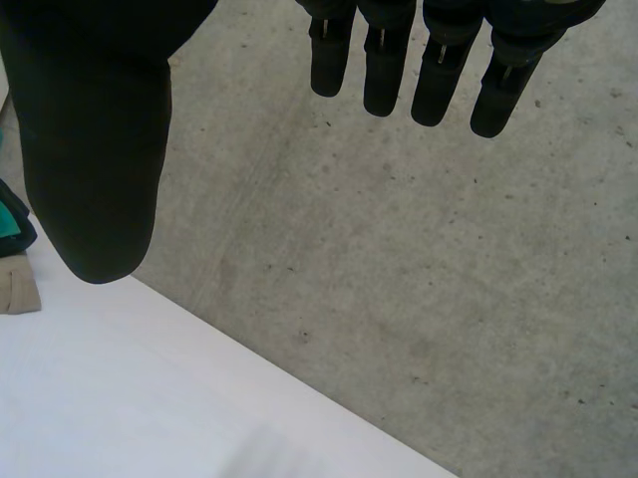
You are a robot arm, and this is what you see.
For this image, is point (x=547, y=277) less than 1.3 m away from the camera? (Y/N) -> Y
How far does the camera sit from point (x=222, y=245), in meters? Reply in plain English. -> Looks like 0.731 m.
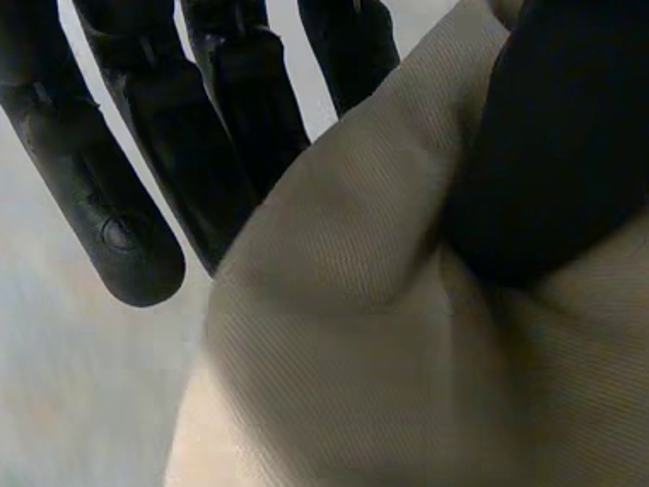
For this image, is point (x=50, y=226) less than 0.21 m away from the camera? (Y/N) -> N
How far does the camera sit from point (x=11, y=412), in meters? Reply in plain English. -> Looks like 0.482 m.
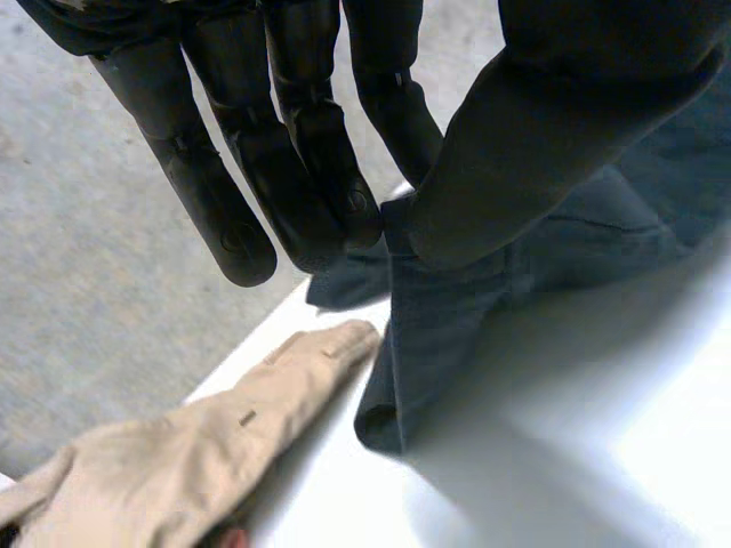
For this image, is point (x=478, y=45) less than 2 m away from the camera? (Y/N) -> Y
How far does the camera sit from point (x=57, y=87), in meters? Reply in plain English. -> Looks like 0.572 m.
